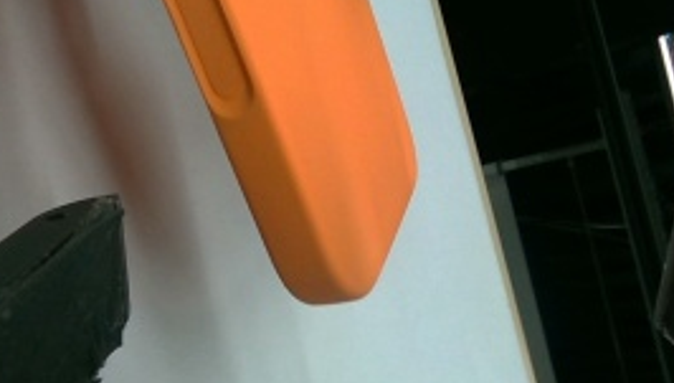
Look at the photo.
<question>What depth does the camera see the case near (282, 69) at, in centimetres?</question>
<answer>8.8 centimetres</answer>
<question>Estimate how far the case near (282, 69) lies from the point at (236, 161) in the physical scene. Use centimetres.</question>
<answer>1.6 centimetres</answer>
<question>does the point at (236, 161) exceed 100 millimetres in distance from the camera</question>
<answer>nope</answer>
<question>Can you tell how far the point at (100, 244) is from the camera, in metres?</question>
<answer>0.075 metres</answer>
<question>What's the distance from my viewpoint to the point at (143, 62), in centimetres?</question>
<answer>16.7 centimetres</answer>
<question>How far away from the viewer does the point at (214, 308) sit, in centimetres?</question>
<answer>17.1 centimetres</answer>
